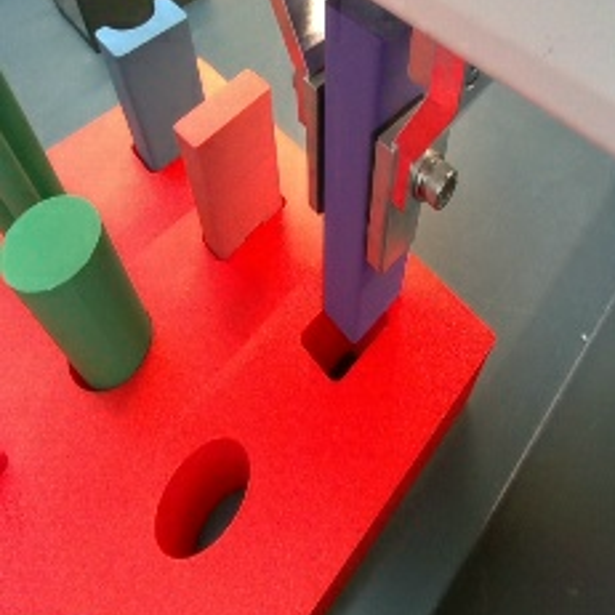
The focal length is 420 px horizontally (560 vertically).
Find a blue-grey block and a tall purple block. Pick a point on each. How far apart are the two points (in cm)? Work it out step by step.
Blue-grey block: pixel (153, 65), depth ≈ 19.7 cm
Tall purple block: pixel (368, 49), depth ≈ 10.5 cm
Difference across the image ≈ 10.2 cm
Depth difference = 19.7 - 10.5 = 9.2 cm
Distance = √(difference across the image² + depth difference²) = √(10.2² + 9.2²) = 13.7 cm
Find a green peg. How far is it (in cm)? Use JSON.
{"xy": [59, 259], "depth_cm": 13.5}
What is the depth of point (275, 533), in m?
0.146
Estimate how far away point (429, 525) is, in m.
0.193
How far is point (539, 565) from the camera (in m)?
0.147
